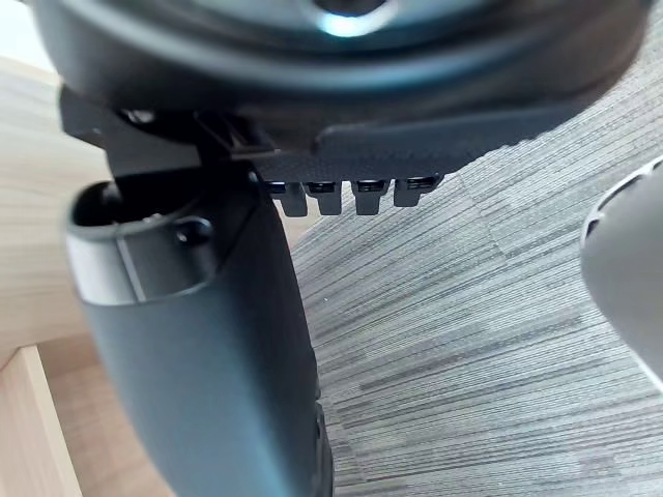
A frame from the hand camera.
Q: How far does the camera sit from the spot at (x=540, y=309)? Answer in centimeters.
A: Close to 51.4 centimeters.
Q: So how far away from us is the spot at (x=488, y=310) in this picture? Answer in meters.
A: 0.555 meters, roughly.
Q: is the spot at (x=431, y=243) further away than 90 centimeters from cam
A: no
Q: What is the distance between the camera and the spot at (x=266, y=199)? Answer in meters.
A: It's roughly 0.070 meters from the lens.
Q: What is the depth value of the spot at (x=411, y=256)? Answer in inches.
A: Looks like 24.4 inches.
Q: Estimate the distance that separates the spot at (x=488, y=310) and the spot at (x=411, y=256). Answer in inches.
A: roughly 6.5 inches
